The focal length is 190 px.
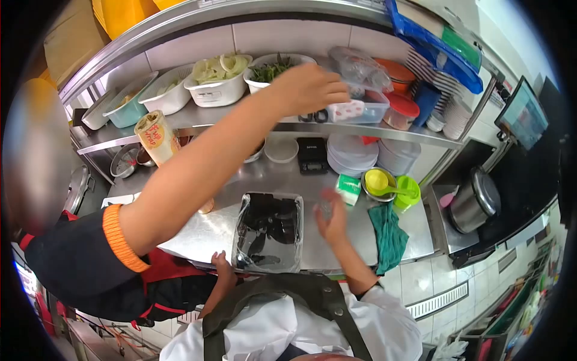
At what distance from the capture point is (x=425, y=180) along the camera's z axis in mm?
708

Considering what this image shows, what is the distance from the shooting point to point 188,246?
634 millimetres

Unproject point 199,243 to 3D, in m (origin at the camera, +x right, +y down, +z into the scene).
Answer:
(-0.361, 0.241, 0.641)

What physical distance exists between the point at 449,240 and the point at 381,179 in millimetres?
925

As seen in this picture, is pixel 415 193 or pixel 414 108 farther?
pixel 415 193

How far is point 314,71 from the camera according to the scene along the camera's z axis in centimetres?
25.5

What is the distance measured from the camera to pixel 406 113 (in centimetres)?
40.1

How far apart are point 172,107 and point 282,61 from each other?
37.5cm

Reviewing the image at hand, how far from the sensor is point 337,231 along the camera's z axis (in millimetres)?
405

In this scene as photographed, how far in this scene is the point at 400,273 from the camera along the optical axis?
1256 mm

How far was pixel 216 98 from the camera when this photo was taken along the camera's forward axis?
449mm

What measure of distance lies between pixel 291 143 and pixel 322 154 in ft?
0.490

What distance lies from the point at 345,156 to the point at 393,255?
1.465 feet

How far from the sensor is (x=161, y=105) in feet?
1.397

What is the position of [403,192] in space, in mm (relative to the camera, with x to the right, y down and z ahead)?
(483, 44, 688)

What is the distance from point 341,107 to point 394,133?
1.524ft

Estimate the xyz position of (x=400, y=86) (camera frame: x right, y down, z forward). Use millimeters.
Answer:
(355, -310, 461)

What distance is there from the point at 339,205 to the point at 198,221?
1.910 feet

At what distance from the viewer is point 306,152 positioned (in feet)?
2.820
